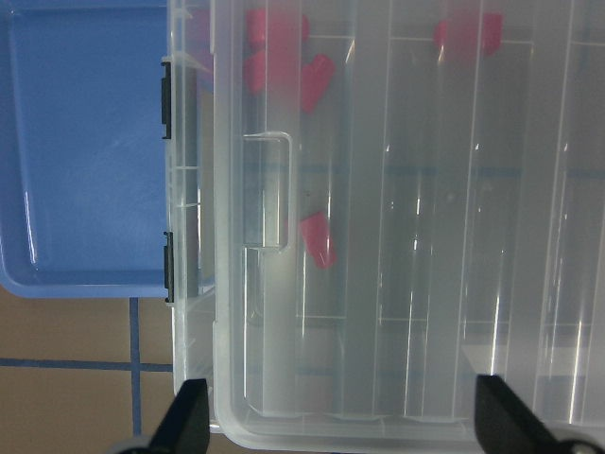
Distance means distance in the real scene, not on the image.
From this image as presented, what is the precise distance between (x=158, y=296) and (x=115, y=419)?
6.80 inches

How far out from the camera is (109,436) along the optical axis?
52.2 centimetres

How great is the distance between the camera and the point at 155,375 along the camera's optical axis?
510 mm

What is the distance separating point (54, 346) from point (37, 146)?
228 millimetres

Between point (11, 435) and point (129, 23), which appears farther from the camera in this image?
point (11, 435)

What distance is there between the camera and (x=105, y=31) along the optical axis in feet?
1.494

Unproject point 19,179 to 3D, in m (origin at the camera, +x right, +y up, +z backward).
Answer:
(-0.310, 0.054, -0.474)

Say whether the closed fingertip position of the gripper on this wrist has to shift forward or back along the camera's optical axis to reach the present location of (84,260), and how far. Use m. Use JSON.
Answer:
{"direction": "forward", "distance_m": 0.330}

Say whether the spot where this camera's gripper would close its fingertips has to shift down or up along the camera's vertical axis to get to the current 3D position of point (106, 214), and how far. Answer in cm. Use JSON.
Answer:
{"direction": "up", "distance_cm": 7.4}

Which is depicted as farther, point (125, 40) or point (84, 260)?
point (84, 260)

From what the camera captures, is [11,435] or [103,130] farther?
[11,435]

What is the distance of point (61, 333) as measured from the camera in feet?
1.653

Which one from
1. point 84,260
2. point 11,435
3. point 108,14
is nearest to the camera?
point 108,14

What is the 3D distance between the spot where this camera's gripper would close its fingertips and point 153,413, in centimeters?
43.5

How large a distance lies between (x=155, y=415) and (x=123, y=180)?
27.7 centimetres

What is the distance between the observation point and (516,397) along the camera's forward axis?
12.7 cm

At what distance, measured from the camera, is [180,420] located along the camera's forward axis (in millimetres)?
119

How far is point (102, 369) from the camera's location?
0.510m

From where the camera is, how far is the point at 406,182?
245 mm

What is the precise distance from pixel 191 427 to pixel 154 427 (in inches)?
17.99

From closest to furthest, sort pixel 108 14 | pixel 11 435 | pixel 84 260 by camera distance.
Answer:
pixel 108 14 < pixel 84 260 < pixel 11 435

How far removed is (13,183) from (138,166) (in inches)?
5.30

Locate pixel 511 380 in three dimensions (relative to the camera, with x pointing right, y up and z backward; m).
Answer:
(0.118, -0.087, -0.250)

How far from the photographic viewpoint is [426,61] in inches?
9.40

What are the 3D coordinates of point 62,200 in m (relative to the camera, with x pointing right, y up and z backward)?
(-0.266, 0.031, -0.481)

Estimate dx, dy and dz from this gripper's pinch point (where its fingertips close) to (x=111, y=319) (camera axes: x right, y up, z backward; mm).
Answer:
(-234, -46, -340)

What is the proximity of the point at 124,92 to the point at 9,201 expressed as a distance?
0.557ft
